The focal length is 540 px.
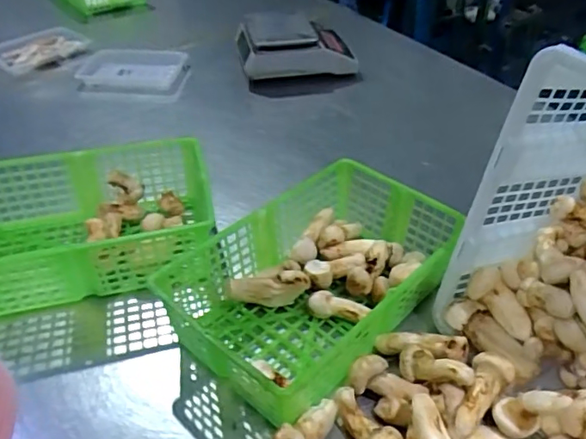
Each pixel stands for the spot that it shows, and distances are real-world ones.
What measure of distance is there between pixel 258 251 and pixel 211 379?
16.6 centimetres

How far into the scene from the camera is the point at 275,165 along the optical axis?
0.92 metres

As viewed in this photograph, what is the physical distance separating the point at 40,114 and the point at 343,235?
2.448 feet

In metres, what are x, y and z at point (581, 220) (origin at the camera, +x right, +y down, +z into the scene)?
(0.325, 0.001, 0.593)

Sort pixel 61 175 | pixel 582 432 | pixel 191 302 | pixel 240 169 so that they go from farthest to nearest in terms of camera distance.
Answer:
1. pixel 240 169
2. pixel 61 175
3. pixel 191 302
4. pixel 582 432

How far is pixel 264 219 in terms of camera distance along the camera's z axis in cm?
65.8

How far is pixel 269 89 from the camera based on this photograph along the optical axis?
110.1 cm

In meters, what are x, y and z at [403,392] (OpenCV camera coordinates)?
(0.116, 0.181, 0.562)

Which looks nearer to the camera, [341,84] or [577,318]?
[577,318]

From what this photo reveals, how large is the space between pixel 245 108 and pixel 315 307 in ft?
1.75

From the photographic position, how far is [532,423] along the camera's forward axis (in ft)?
1.67

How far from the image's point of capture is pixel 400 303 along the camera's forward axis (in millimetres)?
620

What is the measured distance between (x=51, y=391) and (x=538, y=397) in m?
0.50

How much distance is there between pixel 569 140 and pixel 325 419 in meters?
0.38

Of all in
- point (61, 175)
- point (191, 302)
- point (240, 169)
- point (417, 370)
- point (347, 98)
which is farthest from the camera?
point (347, 98)

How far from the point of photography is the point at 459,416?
51.6 cm

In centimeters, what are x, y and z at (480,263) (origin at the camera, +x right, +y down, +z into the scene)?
(21.6, 5.1, 61.2)

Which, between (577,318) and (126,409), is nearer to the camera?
(577,318)

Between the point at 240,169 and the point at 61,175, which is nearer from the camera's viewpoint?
the point at 61,175

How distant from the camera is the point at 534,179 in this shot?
578 mm

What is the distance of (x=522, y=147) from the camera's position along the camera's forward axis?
0.53m

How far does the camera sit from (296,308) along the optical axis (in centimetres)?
67.2

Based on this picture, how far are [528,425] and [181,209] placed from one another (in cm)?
52.6
